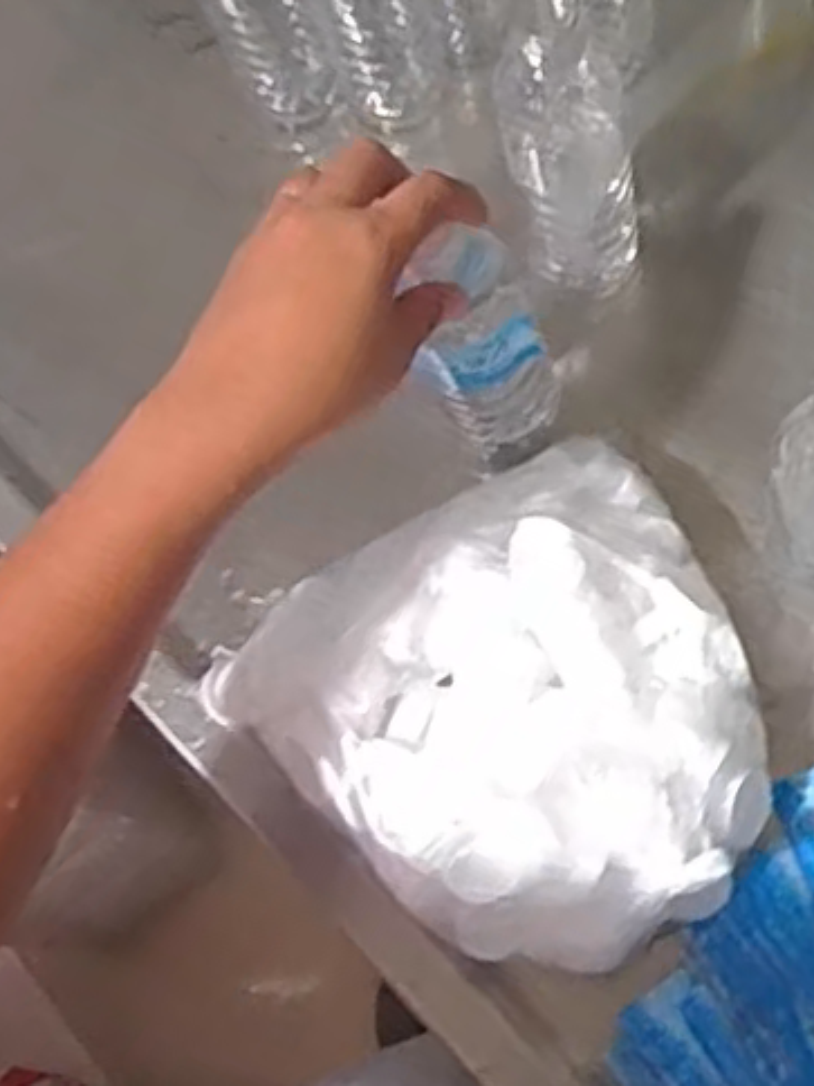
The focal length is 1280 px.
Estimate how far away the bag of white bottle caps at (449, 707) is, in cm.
54.3
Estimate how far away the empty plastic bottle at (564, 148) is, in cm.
60.0
